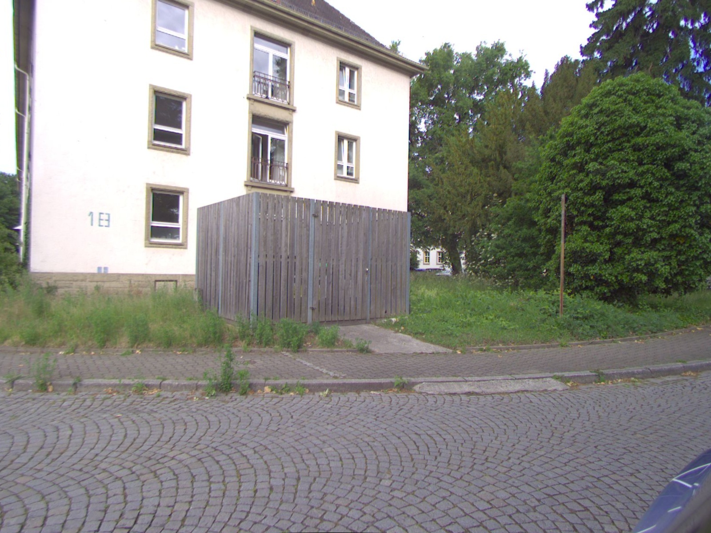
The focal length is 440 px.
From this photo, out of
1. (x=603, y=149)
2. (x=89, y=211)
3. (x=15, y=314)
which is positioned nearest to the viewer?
(x=15, y=314)

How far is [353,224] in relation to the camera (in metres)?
9.47

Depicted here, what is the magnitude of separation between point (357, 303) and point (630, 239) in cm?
815

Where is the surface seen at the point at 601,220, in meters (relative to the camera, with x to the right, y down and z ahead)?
(6.99, -1.25, 12.94)

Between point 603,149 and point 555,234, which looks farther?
point 555,234

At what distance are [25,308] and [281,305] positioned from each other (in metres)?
5.37

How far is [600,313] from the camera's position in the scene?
32.6 ft

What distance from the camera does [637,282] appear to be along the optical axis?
12.6 meters

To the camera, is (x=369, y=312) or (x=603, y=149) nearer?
(x=369, y=312)

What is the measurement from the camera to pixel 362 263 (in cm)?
971

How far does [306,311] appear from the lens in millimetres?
8791

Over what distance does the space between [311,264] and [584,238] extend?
27.3ft

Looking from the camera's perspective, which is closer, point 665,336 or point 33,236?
point 665,336

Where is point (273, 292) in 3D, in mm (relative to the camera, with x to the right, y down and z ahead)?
(-1594, 477, 8429)

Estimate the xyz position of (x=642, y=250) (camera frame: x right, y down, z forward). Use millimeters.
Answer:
(7729, -426, 12353)

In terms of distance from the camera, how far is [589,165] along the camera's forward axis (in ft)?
42.6

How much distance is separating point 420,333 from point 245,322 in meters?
3.43

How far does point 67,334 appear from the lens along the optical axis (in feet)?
23.6

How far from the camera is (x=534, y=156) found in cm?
1730

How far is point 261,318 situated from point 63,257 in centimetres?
1027

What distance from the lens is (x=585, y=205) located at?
12976mm

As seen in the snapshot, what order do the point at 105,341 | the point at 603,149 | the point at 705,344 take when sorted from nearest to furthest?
the point at 105,341 → the point at 705,344 → the point at 603,149

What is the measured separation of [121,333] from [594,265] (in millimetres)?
12048
